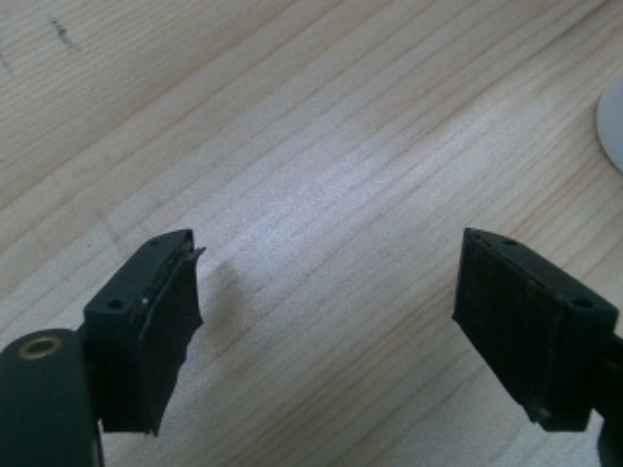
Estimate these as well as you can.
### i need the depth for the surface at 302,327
Its depth is about 11.9 centimetres.

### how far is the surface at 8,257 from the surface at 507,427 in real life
Around 15.0 centimetres.

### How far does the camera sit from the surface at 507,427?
Somewhere near 11.6 centimetres.

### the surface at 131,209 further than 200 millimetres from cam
no

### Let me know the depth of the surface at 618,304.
It's about 12.4 centimetres away.

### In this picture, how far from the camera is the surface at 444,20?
The surface at 444,20 sits about 14.4 centimetres away.

